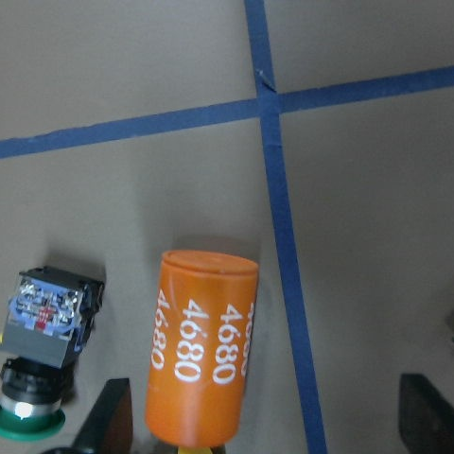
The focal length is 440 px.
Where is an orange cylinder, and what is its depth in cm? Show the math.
Location: (207, 290)
Edge pixels: (152, 344), (248, 355)
Span in pixels = sqrt((248 - 152)^2 + (355 - 344)^2) = 97 px
Actual span ≈ 4.3 cm
Depth = focal length * actual span / span in pixels = 440 * 4.3 / 97 = 19.5 cm
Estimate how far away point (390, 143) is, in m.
0.220
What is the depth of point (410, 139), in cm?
22.0
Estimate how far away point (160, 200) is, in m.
0.229
